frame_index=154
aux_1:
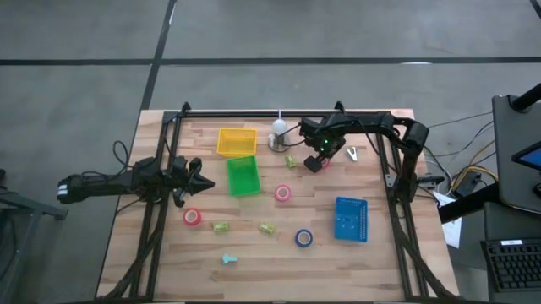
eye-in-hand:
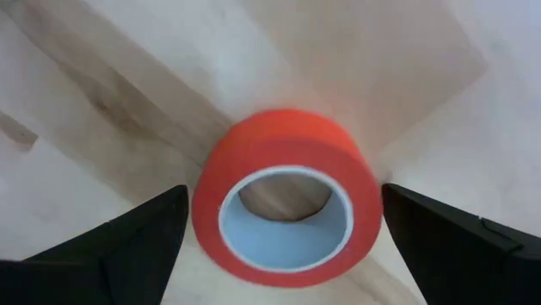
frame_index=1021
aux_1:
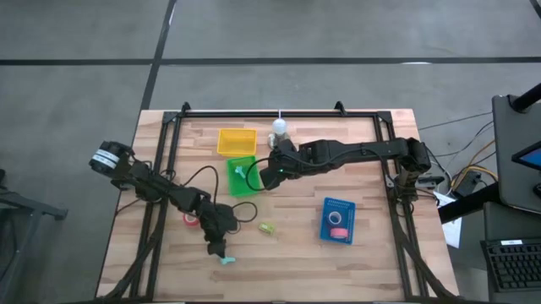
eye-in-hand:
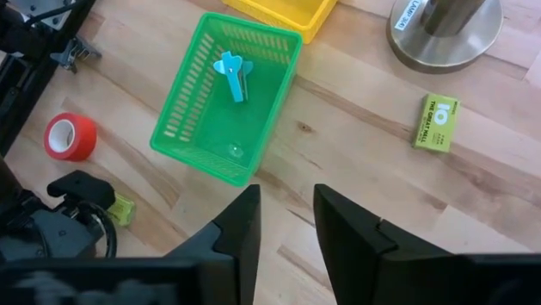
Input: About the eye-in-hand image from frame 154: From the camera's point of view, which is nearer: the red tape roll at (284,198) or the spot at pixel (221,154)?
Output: The spot at pixel (221,154).
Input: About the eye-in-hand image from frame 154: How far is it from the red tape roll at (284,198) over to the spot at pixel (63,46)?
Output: 9.9 centimeters.
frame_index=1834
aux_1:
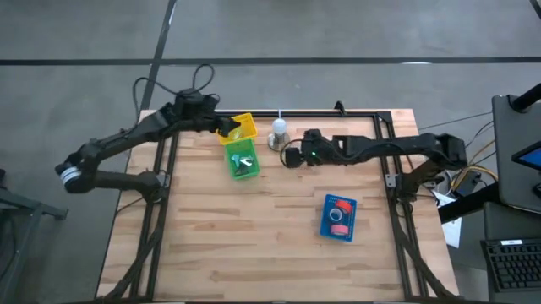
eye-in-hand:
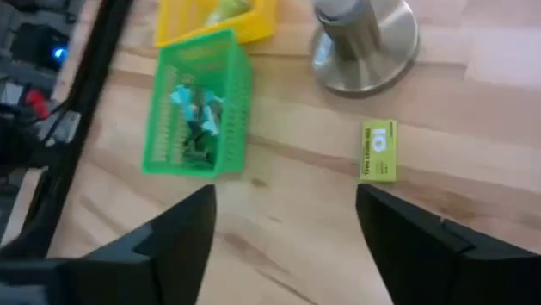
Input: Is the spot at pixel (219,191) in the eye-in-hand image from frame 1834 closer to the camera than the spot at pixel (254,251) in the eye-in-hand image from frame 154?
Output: Nope.
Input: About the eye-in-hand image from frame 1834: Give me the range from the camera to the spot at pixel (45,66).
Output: 173.6 centimeters.
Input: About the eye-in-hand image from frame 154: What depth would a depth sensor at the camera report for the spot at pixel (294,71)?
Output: 9.7 centimeters.
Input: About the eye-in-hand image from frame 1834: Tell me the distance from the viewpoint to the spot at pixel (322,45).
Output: 27.1 centimeters.
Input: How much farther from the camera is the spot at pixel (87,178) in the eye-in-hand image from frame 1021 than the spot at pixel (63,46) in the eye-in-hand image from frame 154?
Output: 22.8 centimeters.
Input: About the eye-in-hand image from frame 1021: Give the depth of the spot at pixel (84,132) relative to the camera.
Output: 35.6 centimeters.
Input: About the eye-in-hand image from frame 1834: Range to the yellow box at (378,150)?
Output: 23.4 centimeters.
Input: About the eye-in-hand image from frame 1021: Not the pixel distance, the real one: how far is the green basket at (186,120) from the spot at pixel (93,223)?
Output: 15.0 centimeters.
